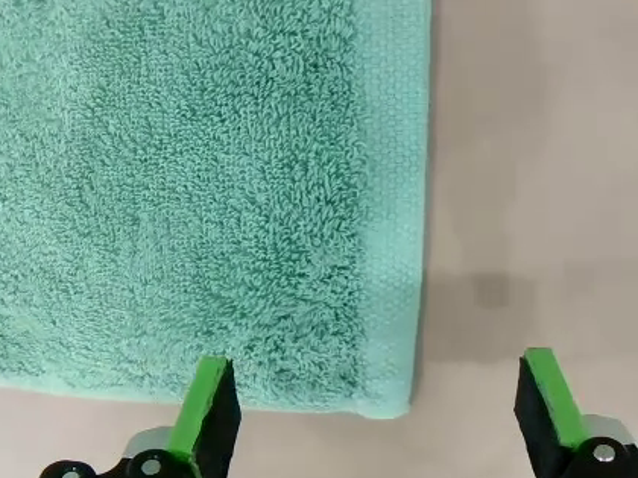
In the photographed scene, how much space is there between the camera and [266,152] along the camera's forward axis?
146mm

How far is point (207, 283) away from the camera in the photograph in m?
0.16

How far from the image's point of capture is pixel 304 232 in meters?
0.15

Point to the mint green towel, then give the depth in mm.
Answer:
(151,103), 144 mm

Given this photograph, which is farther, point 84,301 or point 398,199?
point 84,301

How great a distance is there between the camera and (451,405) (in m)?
0.17

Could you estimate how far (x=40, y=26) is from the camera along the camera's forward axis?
13.8cm

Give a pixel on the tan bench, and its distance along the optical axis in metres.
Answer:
(559, 120), 0.134 metres

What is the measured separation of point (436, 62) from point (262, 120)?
48 mm

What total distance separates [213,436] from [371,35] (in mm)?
103

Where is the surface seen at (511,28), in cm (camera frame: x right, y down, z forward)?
(4.8, -5.4, 12.7)

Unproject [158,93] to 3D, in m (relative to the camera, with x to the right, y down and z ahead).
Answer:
(-0.044, -0.039, 0.143)

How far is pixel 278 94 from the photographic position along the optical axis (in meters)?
0.14

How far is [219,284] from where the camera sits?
162 mm

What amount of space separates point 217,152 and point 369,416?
9.7 cm

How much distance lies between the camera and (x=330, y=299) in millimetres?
160

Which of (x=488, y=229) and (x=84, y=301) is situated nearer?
(x=488, y=229)

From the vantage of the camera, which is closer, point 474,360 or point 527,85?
point 527,85

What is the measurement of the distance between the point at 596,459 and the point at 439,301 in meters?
0.07
